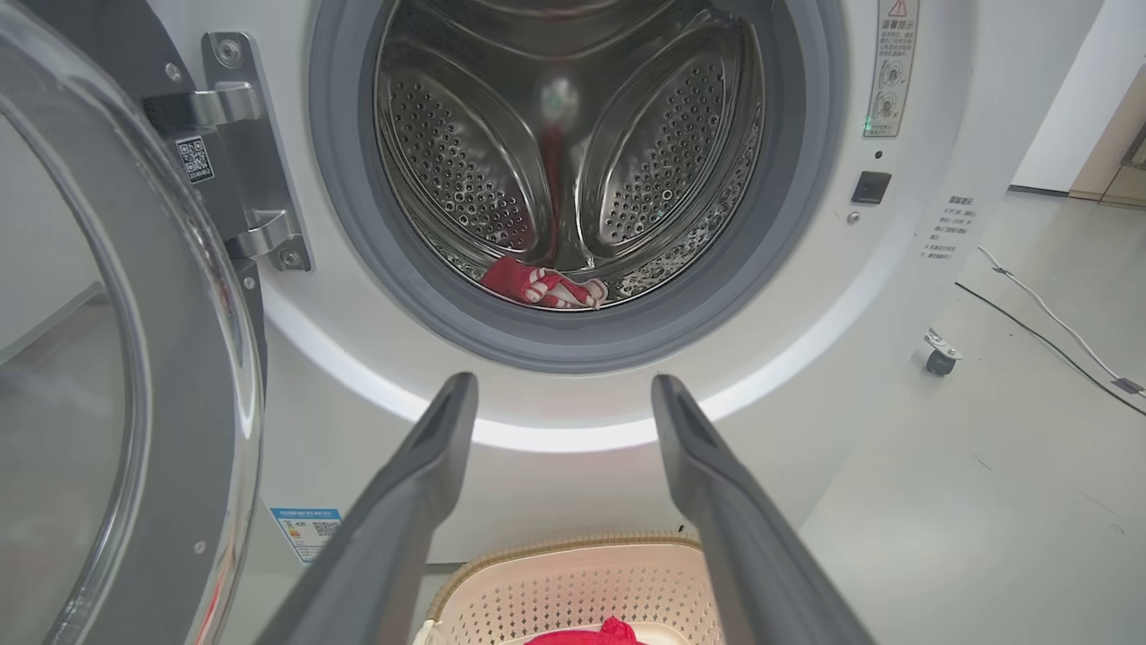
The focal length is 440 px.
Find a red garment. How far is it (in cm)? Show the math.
Position in the image: (534, 285)
Edge pixels: (487, 272), (603, 302)
Size in pixels = √((603 − 487)² + (302 − 272)²) = 120 px
Real size ≈ 10.7 cm
Distance = focal length × real size / size in pixels = 440 × 10.7 / 120 = 39.2 cm
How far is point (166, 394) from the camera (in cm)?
18.0
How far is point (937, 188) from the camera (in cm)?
26.8
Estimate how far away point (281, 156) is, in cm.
25.0
